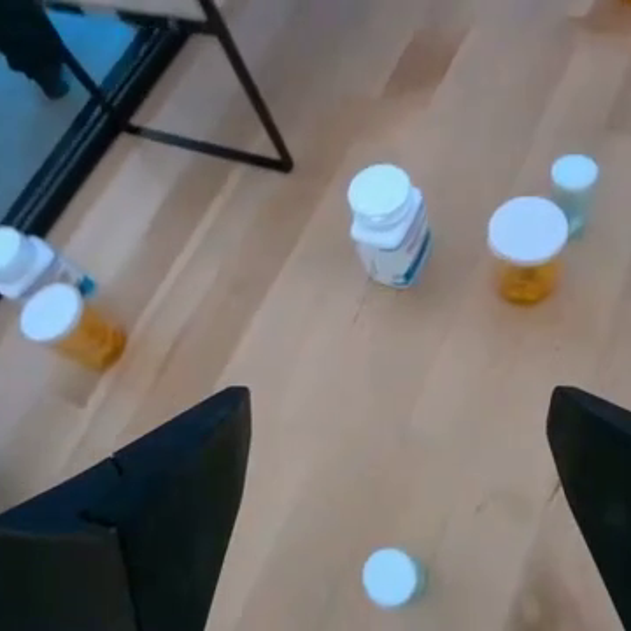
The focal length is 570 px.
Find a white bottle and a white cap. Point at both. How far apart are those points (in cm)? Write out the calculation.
White bottle: pixel (384, 198), depth ≈ 34.7 cm
White cap: pixel (528, 226), depth ≈ 33.5 cm
Offset in the image plane ≈ 8.6 cm
Depth offset = 34.7 - 33.5 = 1.2 cm
Straight-line distance = √(offset in the image plane² + depth offset²) = √(8.6² + 1.2²) = 8.7 cm
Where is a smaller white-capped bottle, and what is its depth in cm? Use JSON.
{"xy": [575, 172], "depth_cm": 34.6}
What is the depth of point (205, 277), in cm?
46.0
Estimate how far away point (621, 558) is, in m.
0.081
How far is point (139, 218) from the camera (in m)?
0.507
